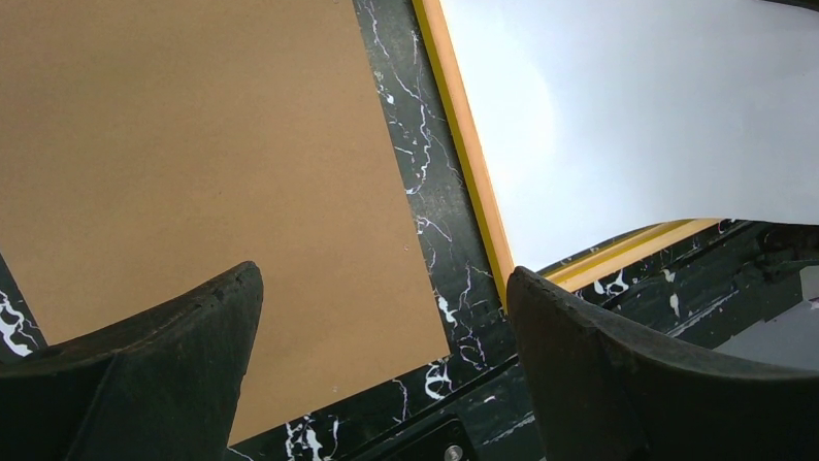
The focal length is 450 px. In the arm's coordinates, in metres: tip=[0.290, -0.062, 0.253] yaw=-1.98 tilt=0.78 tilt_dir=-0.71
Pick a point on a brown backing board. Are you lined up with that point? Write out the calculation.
Brown backing board: pixel (657, 236)
Spot straight below the gripper: (309, 200)
Offset right in the image ≈ 0.355 m
Offset up in the image ≈ -0.047 m
Image right, in the arm's axes = (cos(yaw), sin(yaw)) = (cos(-1.98), sin(-1.98)) = (-0.398, -0.917)
Image up, in the arm's axes = (-sin(yaw), cos(yaw)) = (0.917, -0.398)
Move = offset right × image right + offset up × image up = 0.355 × (-0.398, -0.917) + (-0.047) × (0.917, -0.398) = (-0.184, -0.307) m
New position = tip + move = (0.290, -0.062) + (-0.184, -0.307) = (0.106, -0.369) m
Distance to move = √((-0.184)² + (-0.307)²) = 0.358 m
Lined up (within 0.02 m)? 0.358 ≥ 0.02, so no
